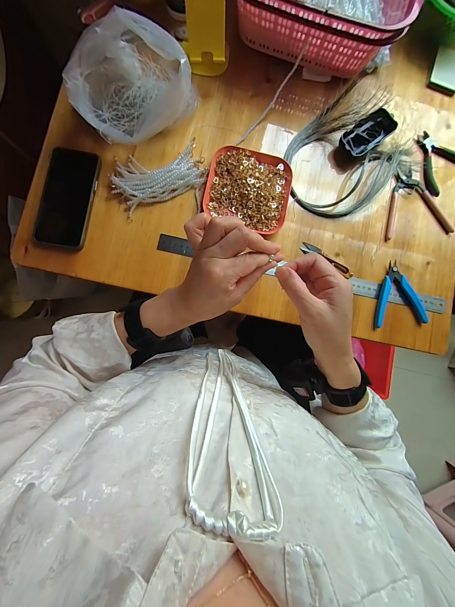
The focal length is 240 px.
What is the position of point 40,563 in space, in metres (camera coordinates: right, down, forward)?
(-0.093, 0.129, 0.120)

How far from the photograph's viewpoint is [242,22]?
1.362 feet

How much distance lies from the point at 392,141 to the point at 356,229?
0.192 metres

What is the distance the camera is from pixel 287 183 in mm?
429

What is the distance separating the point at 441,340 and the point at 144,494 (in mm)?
522

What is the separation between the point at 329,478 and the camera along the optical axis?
8.18 inches

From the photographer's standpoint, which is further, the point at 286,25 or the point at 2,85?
the point at 2,85

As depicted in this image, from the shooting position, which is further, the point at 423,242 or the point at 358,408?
the point at 423,242

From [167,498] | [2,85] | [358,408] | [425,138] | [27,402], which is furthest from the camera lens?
[2,85]

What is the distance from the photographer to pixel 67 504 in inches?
5.49

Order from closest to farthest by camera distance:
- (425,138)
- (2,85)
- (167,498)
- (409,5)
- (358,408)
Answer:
1. (167,498)
2. (358,408)
3. (409,5)
4. (425,138)
5. (2,85)

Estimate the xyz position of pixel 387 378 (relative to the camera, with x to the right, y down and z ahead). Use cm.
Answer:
(62.1, 29.0, 94.3)

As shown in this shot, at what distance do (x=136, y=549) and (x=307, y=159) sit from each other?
54.8 centimetres

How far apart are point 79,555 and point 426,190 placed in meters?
0.660

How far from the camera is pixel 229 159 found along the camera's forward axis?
0.419 metres

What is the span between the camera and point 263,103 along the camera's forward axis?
1.485 feet

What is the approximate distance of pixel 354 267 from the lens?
43.8 centimetres

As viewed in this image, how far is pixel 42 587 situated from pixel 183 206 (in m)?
0.434

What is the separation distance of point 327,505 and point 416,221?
497 millimetres

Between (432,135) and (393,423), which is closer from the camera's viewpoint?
(393,423)

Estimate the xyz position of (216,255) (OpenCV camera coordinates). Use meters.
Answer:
(-0.010, -0.048, 0.241)

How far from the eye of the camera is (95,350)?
11.50 inches

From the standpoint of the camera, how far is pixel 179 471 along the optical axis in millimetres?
174
